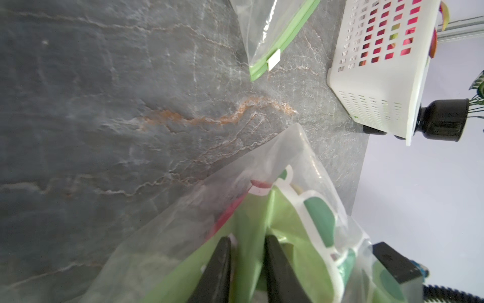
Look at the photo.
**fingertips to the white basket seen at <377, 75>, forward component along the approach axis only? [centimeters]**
Looks like 15.7 centimeters.

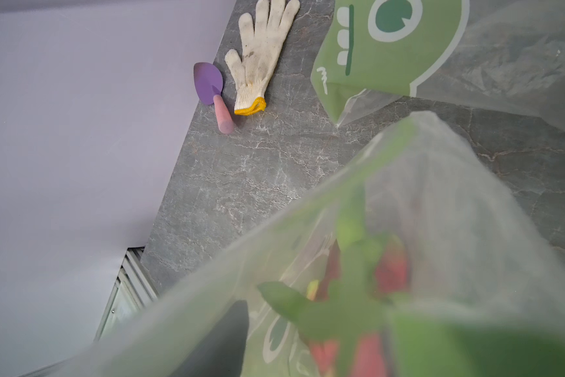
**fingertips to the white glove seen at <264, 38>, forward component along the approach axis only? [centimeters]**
Looks like 40.0 centimeters.

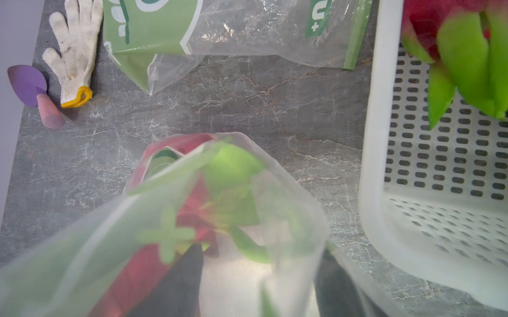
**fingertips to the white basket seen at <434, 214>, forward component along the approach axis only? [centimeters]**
Looks like 5.9 centimeters.

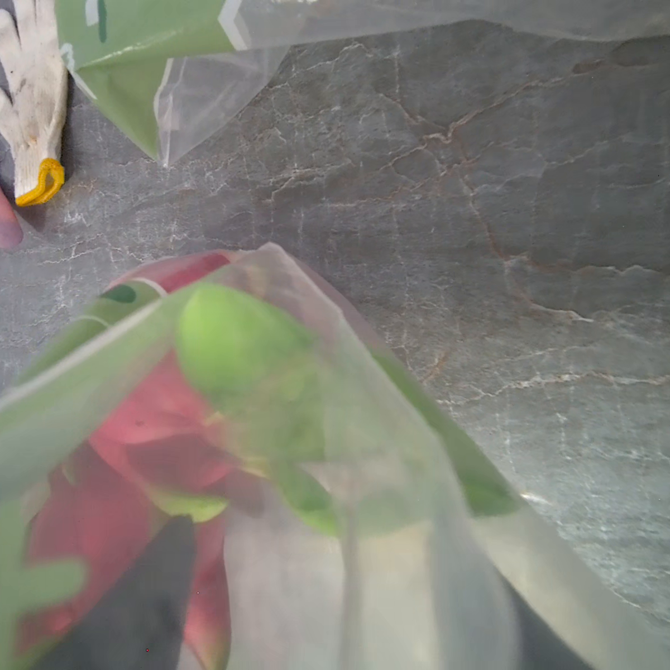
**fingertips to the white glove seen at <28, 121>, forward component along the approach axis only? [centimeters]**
Looks like 32.2 centimeters.

